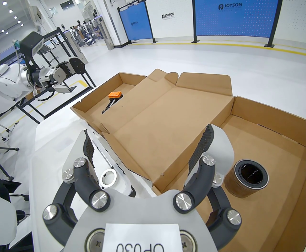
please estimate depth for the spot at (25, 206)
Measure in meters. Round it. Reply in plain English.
It's 1.2 meters away.
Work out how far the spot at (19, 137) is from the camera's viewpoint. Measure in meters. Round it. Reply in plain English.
It's about 2.3 meters away.
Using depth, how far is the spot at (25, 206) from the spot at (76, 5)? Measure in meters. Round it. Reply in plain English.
Somewhere around 6.4 meters.
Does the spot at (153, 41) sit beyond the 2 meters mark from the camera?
Yes.
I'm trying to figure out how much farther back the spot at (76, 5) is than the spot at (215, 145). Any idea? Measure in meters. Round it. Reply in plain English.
The gap is 4.0 meters.
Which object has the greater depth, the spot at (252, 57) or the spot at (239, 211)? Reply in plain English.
The spot at (252, 57) is farther.
